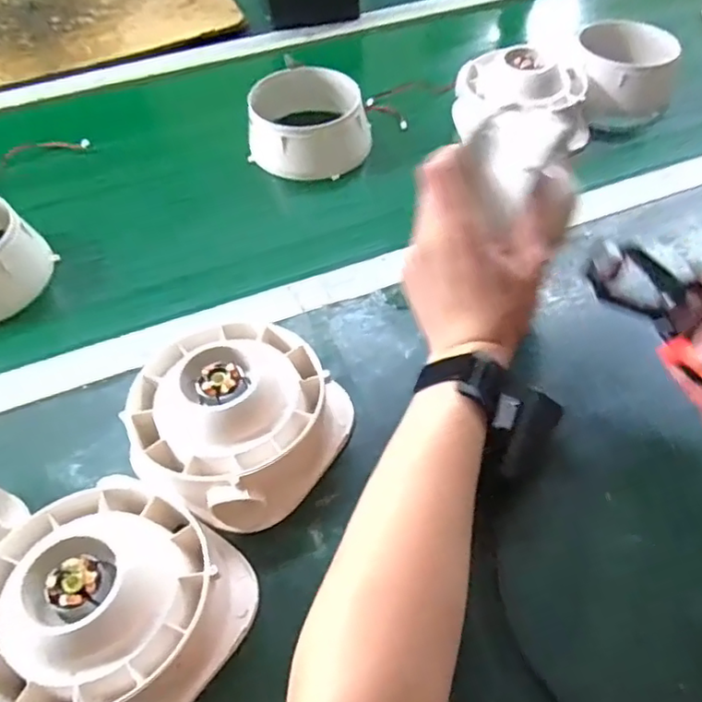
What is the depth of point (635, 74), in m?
0.64
